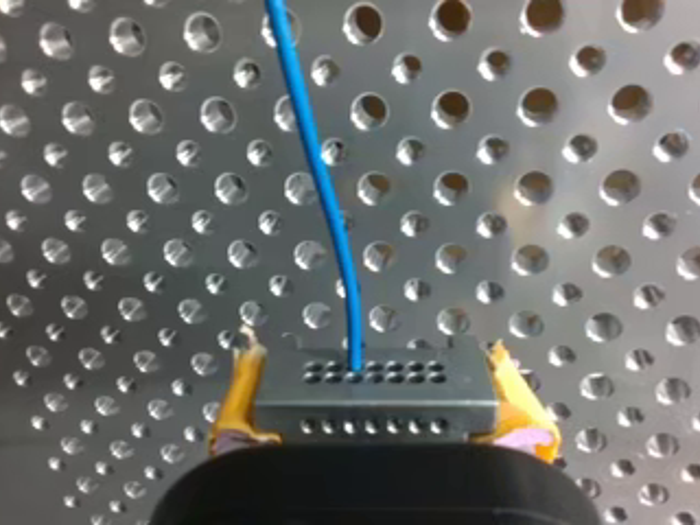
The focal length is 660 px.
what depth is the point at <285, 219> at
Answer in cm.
18.3 centimeters.

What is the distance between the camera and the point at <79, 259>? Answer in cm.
20.3 centimeters.

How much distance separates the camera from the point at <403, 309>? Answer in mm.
189 millimeters.

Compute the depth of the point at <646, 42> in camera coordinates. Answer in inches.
5.7 inches.

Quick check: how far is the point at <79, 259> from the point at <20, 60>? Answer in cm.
5.9 centimeters.

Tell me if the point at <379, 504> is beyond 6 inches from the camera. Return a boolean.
False

